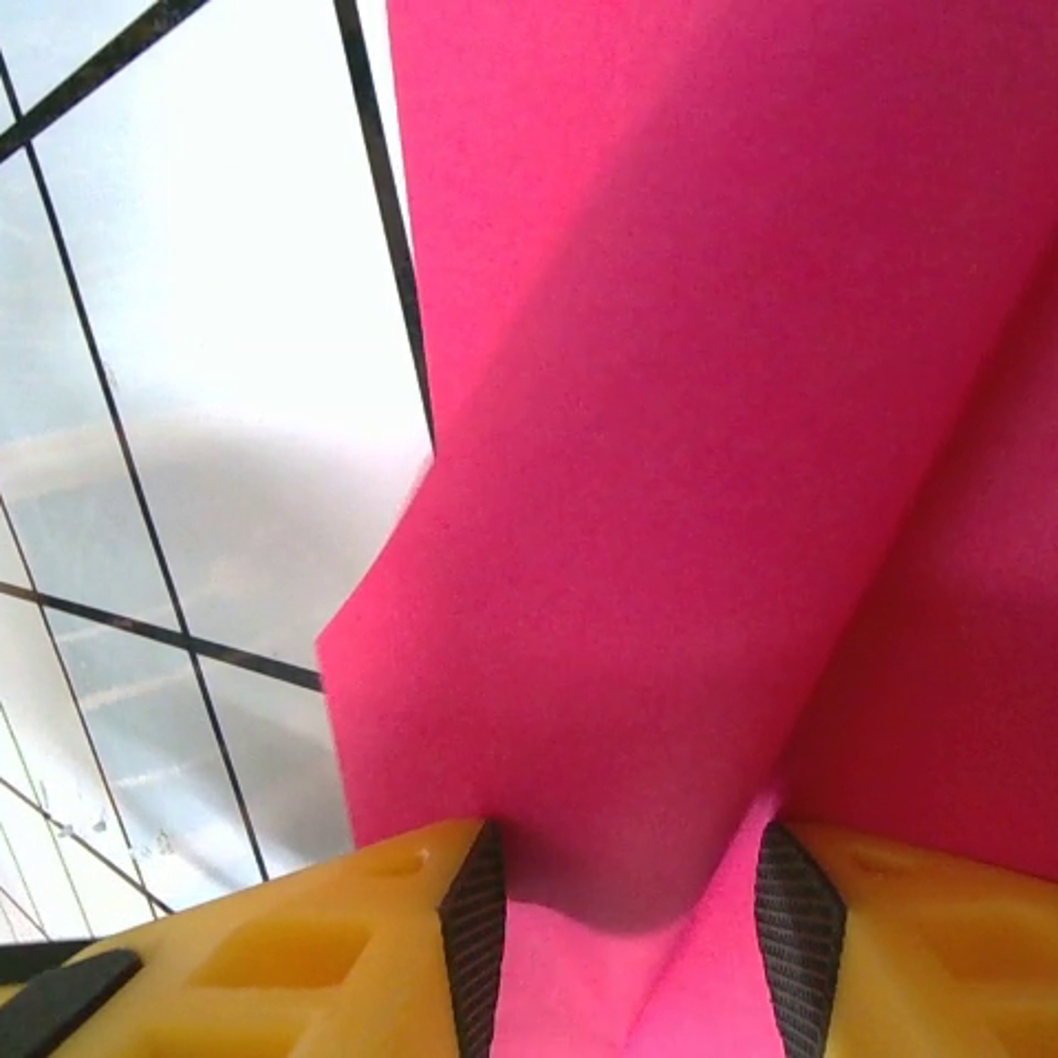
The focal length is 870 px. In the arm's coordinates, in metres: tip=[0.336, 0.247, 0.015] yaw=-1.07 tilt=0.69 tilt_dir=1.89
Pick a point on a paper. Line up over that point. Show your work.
Paper: at (803, 441)
Where the gripper would land: (653, 851)
Error right in the picture: about 0.014 m
Error up in the picture: about 0.046 m
Picture right, in the arm's axes = (cos(yaw), sin(yaw)) = (cos(-1.07), sin(-1.07)) = (0.480, -0.877)
Picture up, in the arm's axes = (-sin(yaw), cos(yaw)) = (0.877, 0.480)
Move = error right * picture right + error up * picture up = 0.014 * (0.480, -0.877) + 0.046 * (0.877, 0.480) = (0.047, 0.010) m
New position = tip + move = (0.336, 0.247) + (0.047, 0.010) = (0.383, 0.257) m
Distance to move = sqrt(0.047^2 + 0.010^2) = 0.048 m
Lined up already (within 0.02 m)? 0.048 >= 0.02, so no
